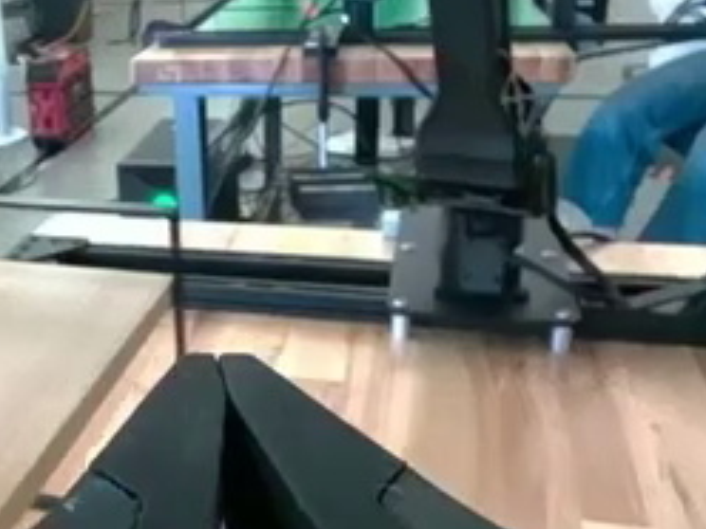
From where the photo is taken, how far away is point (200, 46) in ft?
5.905

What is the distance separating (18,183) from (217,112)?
5.819ft

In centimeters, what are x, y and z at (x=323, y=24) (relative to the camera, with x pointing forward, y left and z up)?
(178.8, 6.2, 46.1)

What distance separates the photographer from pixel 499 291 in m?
0.698

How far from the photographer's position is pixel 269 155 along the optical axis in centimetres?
280.6

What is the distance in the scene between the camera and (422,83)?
5.581ft

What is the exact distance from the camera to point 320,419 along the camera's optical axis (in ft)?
0.286

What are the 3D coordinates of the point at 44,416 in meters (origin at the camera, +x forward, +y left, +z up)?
(0.309, 0.107, -0.054)

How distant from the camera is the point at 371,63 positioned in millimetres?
1697

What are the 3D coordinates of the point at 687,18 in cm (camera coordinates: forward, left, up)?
(184.6, -59.2, 45.2)

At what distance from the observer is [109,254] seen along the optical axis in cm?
76.4

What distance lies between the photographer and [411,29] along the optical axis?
5.872 feet

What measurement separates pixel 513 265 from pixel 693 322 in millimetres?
119

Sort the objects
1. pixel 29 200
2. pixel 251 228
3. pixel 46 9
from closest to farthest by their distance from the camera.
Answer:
pixel 251 228
pixel 29 200
pixel 46 9

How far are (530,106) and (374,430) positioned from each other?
0.240m

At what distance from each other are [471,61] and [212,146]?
1382mm

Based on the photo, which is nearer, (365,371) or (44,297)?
(44,297)

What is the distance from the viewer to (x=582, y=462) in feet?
1.839

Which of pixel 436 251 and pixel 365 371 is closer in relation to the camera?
pixel 365 371

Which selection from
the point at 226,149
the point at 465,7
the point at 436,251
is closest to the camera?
the point at 465,7

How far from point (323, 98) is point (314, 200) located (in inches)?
41.56

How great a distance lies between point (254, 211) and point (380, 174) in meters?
0.386

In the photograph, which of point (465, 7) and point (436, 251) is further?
point (436, 251)
